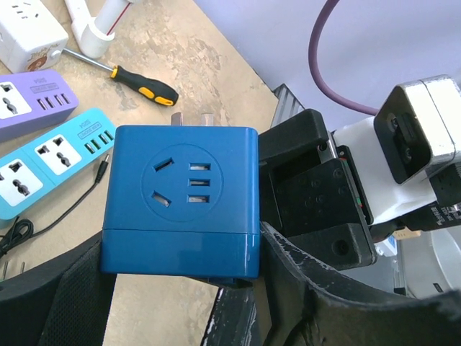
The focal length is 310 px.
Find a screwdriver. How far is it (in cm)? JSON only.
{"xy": [148, 86], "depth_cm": 43.6}
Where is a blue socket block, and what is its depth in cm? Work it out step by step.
Location: (182, 225)
Endpoints: (107, 197), (259, 204)
Apparent size = sqrt((259 - 107)^2 + (204 - 197)^2) = 152 px
Actual size ≈ 5.9 cm
Distance = focal length * actual size / apparent size = 310 * 5.9 / 152 = 12.0 cm
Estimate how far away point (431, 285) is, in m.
1.082
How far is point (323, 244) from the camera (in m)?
0.164
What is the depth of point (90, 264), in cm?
10.5
